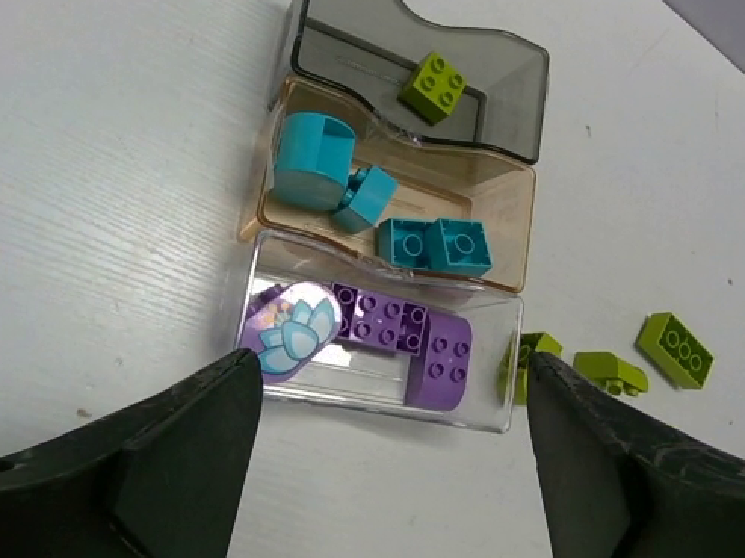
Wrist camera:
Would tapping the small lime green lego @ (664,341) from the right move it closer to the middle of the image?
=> yes
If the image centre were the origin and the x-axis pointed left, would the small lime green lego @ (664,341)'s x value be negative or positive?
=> negative
